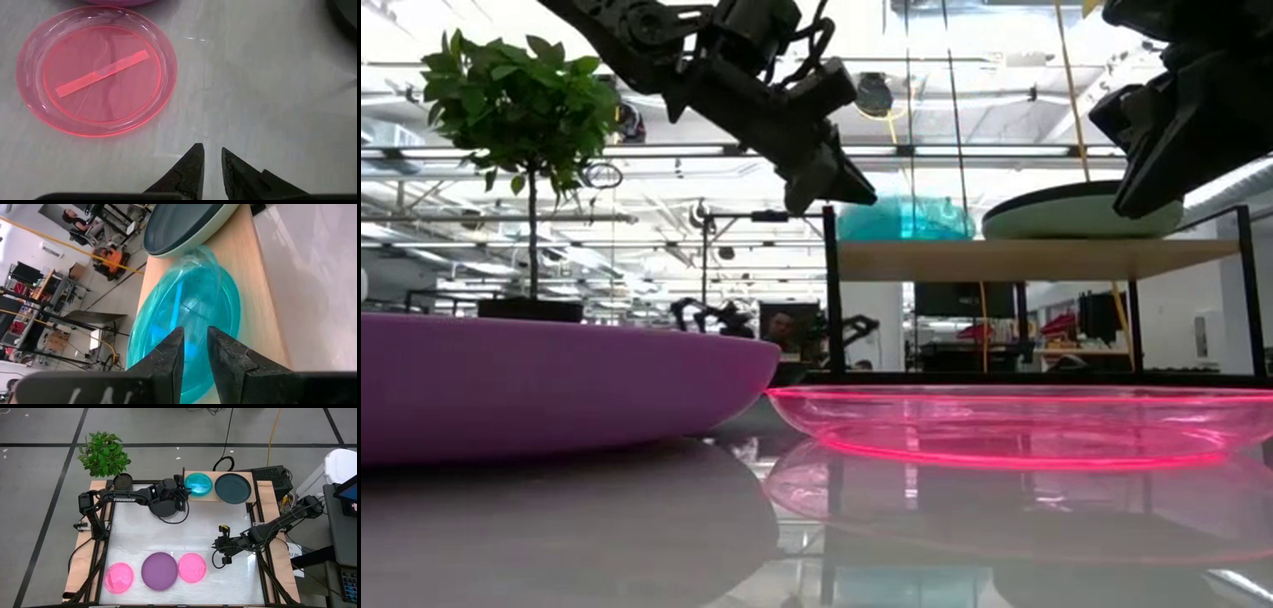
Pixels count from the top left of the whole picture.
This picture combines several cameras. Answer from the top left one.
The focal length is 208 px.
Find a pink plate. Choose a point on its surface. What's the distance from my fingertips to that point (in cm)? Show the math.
Where the fingertips would meet: pixel (210, 150), depth ~ 10.9 cm
Pink plate: pixel (100, 69), depth ~ 22.6 cm
Ahead = object depth - fingertip depth = 22.6 - 10.9 = 11.7 cm
Right of the fingertips ~ -10.9 cm
Down from the fingertips ~ -6.8 cm
Distance = sqrt(ahead**2 + right**2 + down**2) = sqrt(11.7**2 + (-10.9)**2 + (-6.8)**2) = 17.4 cm
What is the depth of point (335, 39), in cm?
30.1
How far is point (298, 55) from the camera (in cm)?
28.0
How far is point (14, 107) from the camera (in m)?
0.200
